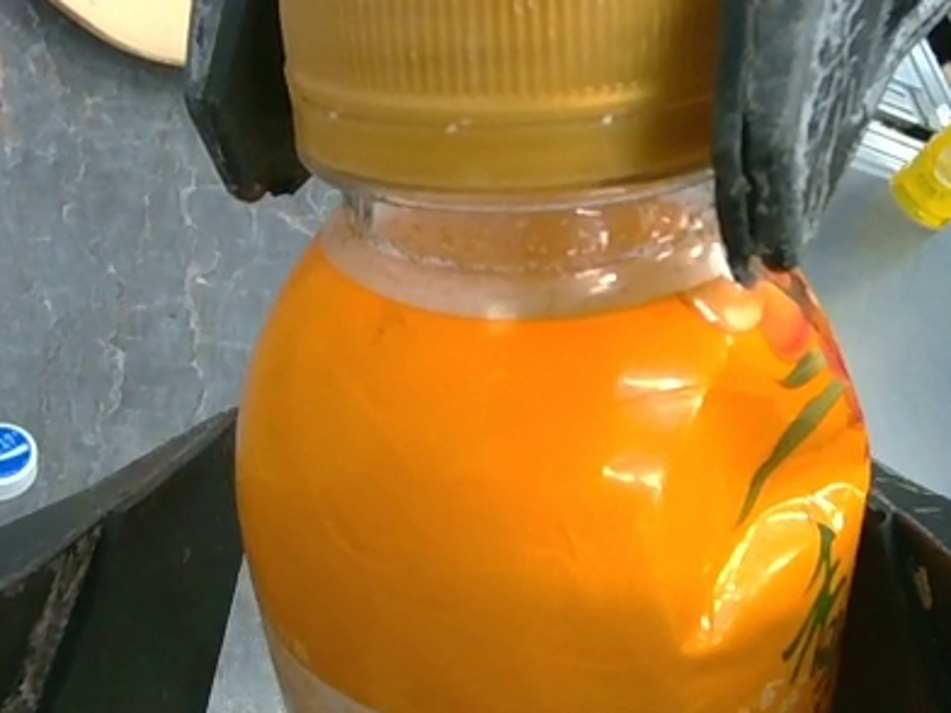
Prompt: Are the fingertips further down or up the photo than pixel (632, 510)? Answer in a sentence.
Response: In the photo, the fingertips appear further up.

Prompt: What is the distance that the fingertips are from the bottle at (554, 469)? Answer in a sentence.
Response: From the end effector fingertips to the bottle at (554, 469) it is 8.1 cm.

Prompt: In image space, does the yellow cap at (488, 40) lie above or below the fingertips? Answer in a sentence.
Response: In the image, the yellow cap at (488, 40) is above the fingertips.

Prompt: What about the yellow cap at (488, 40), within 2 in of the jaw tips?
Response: no

